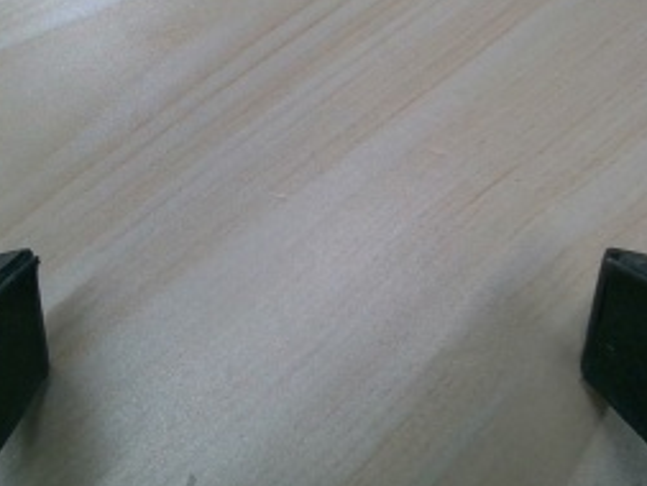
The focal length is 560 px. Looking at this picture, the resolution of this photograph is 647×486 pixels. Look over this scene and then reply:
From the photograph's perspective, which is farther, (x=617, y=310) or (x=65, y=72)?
(x=65, y=72)

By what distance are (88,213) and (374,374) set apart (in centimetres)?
6.6

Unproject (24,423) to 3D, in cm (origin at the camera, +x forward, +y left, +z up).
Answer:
(9.3, 5.3, -3.2)

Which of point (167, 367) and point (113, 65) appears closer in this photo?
point (167, 367)

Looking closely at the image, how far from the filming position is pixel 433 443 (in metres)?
0.102

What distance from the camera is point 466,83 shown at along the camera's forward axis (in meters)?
0.134

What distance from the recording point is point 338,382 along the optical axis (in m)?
0.104

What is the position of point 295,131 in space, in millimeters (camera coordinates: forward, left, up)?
(124, 7, 25)

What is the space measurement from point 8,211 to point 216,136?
4.7 centimetres

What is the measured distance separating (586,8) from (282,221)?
98 millimetres

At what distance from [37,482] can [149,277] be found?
0.134 feet

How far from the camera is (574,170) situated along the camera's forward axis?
127 millimetres

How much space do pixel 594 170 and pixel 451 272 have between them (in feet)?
0.138

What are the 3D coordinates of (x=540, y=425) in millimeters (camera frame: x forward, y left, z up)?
(105, -39, -33)

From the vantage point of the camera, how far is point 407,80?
0.133 meters

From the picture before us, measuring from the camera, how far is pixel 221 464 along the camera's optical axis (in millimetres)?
96

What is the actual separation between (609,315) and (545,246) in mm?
32

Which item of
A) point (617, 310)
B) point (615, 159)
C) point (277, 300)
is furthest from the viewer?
point (615, 159)

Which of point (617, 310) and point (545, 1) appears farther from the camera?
point (545, 1)

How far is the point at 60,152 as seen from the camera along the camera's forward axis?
11.6 centimetres

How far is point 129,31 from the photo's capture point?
0.430 ft

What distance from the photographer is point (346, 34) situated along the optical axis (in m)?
0.137

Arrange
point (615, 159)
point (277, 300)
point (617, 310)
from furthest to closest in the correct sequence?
point (615, 159) > point (277, 300) > point (617, 310)
